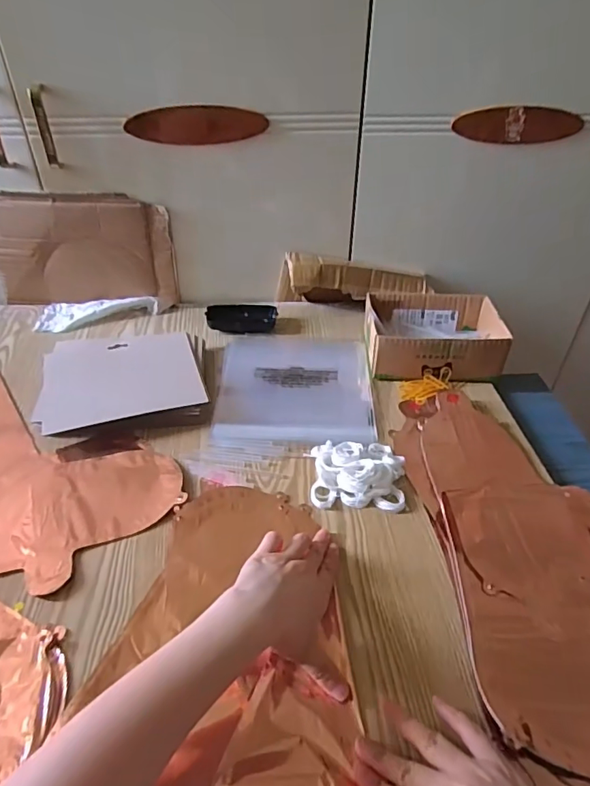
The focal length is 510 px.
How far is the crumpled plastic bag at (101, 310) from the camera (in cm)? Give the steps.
Endpoints: (37, 320), (159, 309)
Real span ≈ 19.6 cm
Span in pixels = √((159 − 37)² + (320 − 309)²) = 122 px
Depth = focal length × real span ÷ span in pixels = 510 × 19.6 ÷ 122 = 81.9 cm
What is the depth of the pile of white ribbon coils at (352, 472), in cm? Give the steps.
Endpoints: (309, 496), (405, 497)
Real span ≈ 10.7 cm
Span in pixels = √((405 − 309)² + (497 − 496)²) = 96 px
Depth = focal length × real span ÷ span in pixels = 510 × 10.7 ÷ 96 = 56.8 cm
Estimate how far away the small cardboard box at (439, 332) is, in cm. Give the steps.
Endpoints: (364, 335), (513, 338)
Real span ≈ 21.2 cm
Span in pixels = √((513 − 364)² + (338 − 335)²) = 149 px
Depth = focal length × real span ÷ span in pixels = 510 × 21.2 ÷ 149 = 72.6 cm
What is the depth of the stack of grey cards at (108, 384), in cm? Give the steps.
Endpoints: (31, 418), (204, 384)
Real span ≈ 22.9 cm
Span in pixels = √((204 − 31)² + (418 − 384)²) = 176 px
Depth = focal length × real span ÷ span in pixels = 510 × 22.9 ÷ 176 = 66.4 cm
